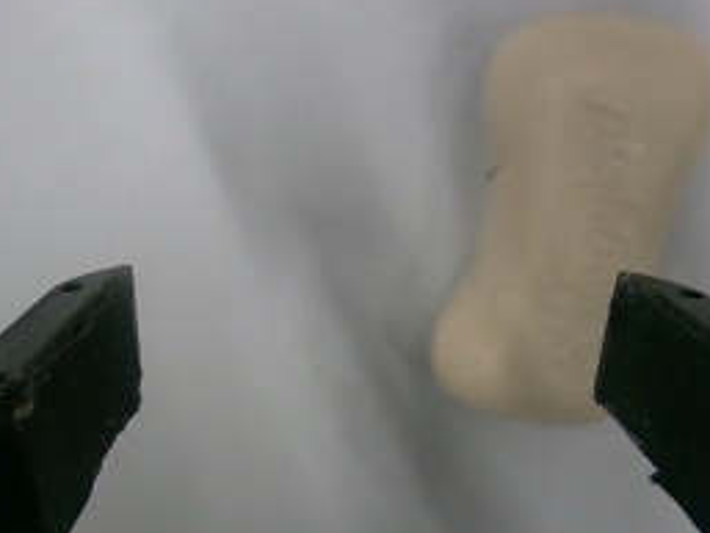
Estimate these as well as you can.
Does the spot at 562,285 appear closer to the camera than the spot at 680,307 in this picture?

nope

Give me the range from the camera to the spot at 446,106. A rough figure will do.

around 16 centimeters

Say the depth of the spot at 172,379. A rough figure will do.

around 17 centimeters

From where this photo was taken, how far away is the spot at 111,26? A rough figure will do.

around 15 centimeters

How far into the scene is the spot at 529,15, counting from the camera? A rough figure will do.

around 15 centimeters

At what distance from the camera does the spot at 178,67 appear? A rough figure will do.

around 15 centimeters

